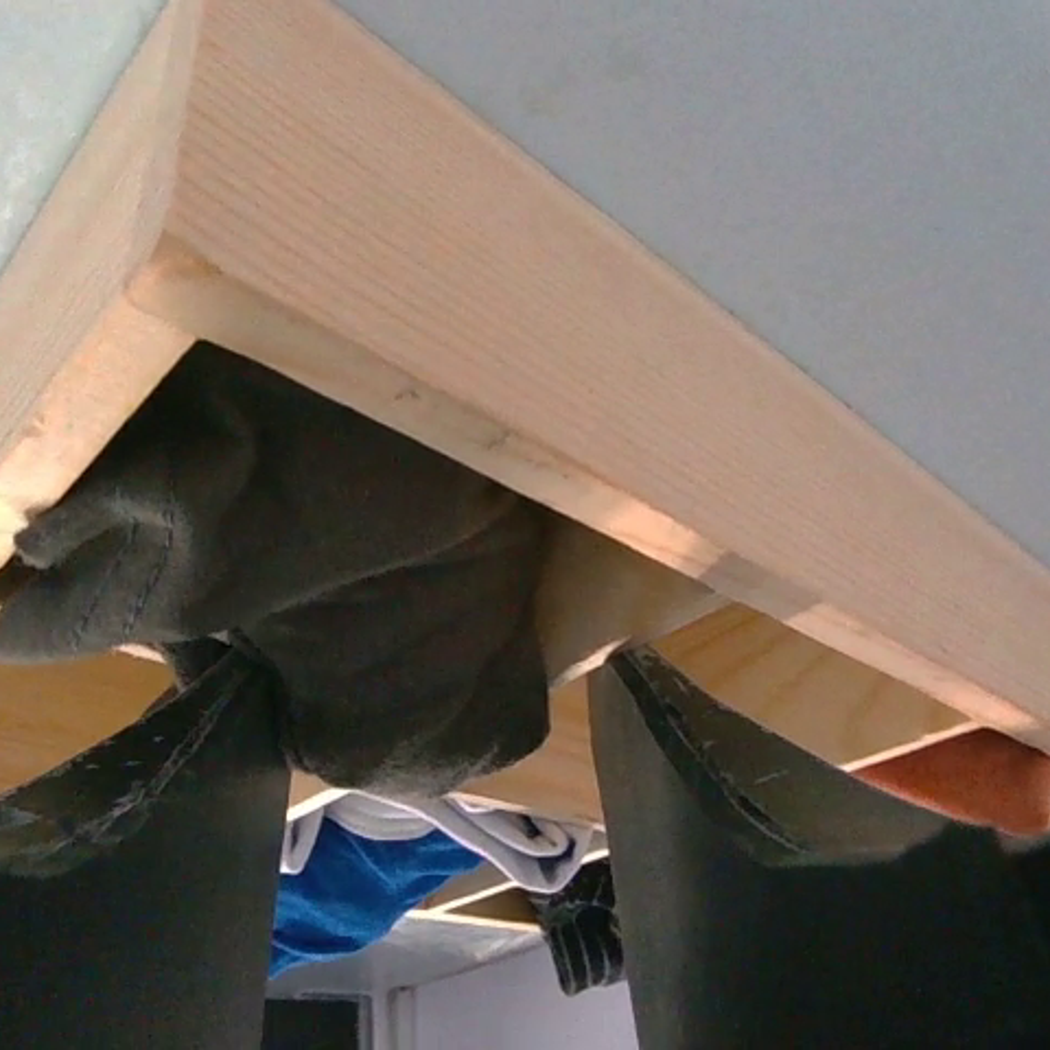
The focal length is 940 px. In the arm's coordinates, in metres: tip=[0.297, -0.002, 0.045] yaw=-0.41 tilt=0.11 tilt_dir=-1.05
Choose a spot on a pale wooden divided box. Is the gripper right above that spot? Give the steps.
Pale wooden divided box: at (292, 217)
Going straight down, the gripper lands at: (431, 454)
Gap right in the image ≈ -0.013 m
Gap up in the image ≈ 0.084 m
Image right, in the arm's axes = (cos(yaw), sin(yaw)) = (cos(-0.41), sin(-0.41)) = (0.917, -0.399)
Image up, in the arm's axes = (-sin(yaw), cos(yaw)) = (0.399, 0.917)
Move = gap right × image right + gap up × image up = -0.013 × (0.917, -0.399) + 0.084 × (0.399, 0.917) = (0.022, 0.082) m
Target = tip + move = (0.297, -0.002) + (0.022, 0.082) = (0.319, 0.080) m
Length of the move = √(0.022² + 0.082²) = 0.085 m
Lined up (within 0.02 m)? 0.085 ≥ 0.02, so no
